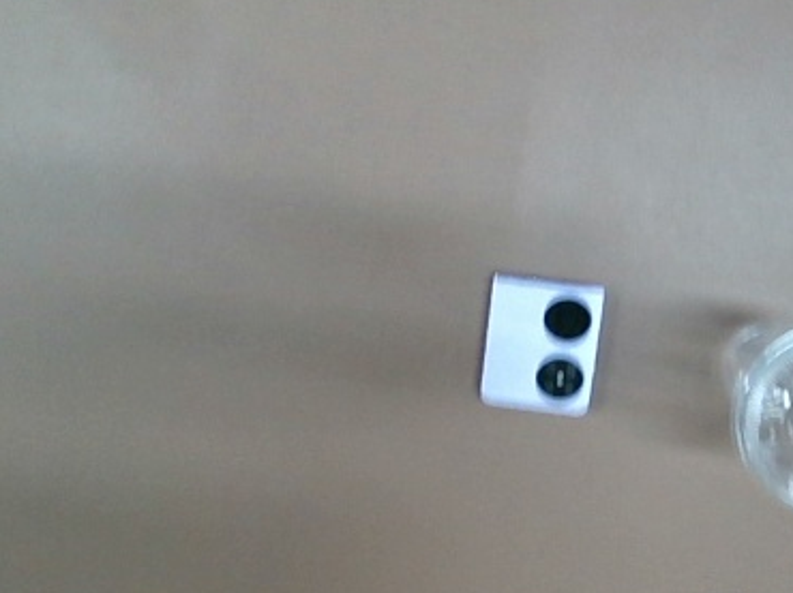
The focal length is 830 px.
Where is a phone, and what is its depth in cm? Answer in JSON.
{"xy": [541, 347], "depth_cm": 56.3}
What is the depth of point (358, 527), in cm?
59.0
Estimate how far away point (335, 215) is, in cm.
56.2
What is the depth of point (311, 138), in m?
0.556
